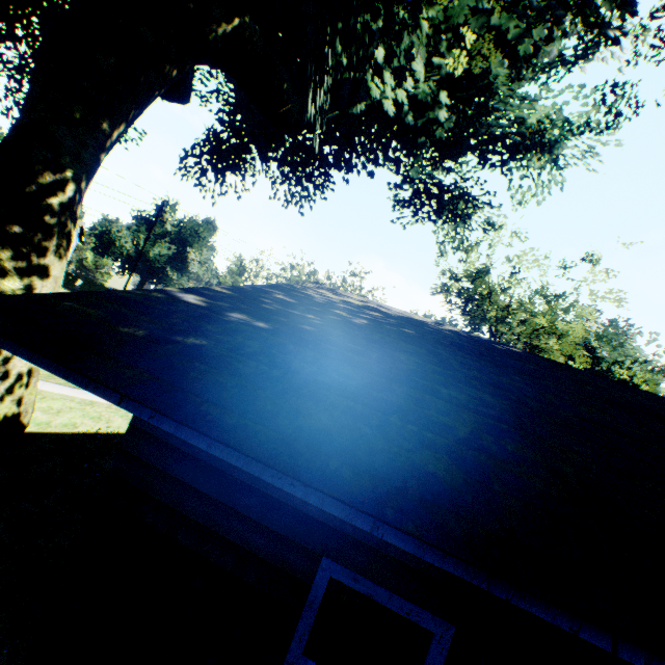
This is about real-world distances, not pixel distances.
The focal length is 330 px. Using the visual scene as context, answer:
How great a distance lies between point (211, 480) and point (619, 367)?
79875 millimetres

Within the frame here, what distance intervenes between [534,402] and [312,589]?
2.86 meters

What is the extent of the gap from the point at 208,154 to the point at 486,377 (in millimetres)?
25600

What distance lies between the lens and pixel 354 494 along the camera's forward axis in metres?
1.43

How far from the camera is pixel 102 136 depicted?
9.13m

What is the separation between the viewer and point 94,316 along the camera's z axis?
96.5 inches

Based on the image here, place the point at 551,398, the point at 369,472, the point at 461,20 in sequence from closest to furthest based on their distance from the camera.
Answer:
the point at 369,472 → the point at 551,398 → the point at 461,20

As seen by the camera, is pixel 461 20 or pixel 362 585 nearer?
pixel 362 585

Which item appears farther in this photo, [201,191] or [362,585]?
[201,191]

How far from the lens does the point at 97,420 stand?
12109 millimetres

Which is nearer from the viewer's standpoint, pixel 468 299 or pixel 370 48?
pixel 370 48

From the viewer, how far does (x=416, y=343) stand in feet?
15.9

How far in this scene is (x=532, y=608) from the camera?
1296 mm

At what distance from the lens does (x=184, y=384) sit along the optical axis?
189cm

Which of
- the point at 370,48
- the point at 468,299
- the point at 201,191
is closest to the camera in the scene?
the point at 370,48

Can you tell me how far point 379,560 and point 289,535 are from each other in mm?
730

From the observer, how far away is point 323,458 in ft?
5.28

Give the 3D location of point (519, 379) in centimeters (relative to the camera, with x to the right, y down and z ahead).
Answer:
(251, 64, 448)

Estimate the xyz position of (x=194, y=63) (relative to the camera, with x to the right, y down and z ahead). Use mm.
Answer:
(-4564, -8905, 11023)

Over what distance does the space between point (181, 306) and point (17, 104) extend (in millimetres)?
18240

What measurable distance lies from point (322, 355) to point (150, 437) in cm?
175

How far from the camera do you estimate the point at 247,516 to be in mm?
2766

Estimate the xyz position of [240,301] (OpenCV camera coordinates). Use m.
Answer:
(-1.16, -0.39, 4.19)
